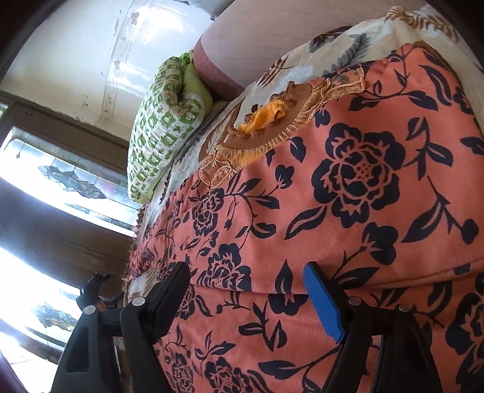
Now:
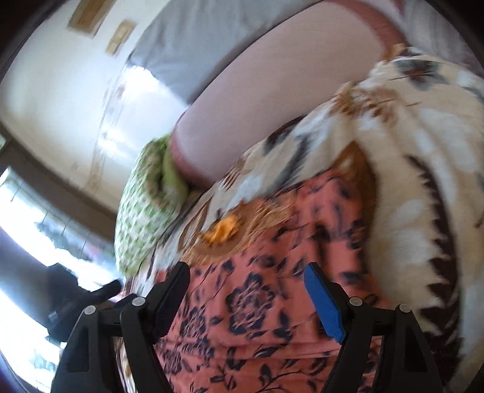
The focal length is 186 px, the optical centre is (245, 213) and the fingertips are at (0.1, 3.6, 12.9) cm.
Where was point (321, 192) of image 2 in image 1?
[406, 60]
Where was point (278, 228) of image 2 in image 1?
[351, 97]
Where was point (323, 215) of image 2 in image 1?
[416, 80]
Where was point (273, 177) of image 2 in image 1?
[329, 64]
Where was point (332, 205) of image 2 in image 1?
[426, 69]
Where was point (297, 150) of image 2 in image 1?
[355, 43]
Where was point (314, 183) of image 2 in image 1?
[393, 54]
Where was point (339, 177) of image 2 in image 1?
[426, 49]
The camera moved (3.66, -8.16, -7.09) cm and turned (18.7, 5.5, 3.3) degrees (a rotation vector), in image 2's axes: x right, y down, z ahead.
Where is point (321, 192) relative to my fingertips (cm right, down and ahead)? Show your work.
Same point in image 1: (406, 60)
Lens distortion: too large to triangulate
Estimated depth ≈ 18.5 cm
Right of the camera ≈ 8.1 cm
Down from the camera ≈ -2.2 cm
From the fingertips = (right, down, depth) − fingertips = (8.1, -2.2, 18.5) − (0.1, 3.6, 12.9) = (8.0, -5.8, 5.6) cm
Between the fingers? no
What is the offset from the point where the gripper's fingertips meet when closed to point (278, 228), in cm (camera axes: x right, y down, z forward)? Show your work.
Same point in image 1: (351, 97)
Lens distortion: too large to triangulate
Estimated depth ≈ 23.0 cm
Right of the camera = (x − centre x) × depth / focal length = (278 − 245) × 23.0 / 186 = 4.1 cm
Down from the camera = (y − centre y) × depth / focal length = (228 − 213) × 23.0 / 186 = 1.9 cm
From the fingertips = (right, down, depth) − fingertips = (4.1, 1.9, 23.0) − (0.1, 3.6, 12.9) = (4.0, -1.7, 10.1) cm
Between the fingers? no
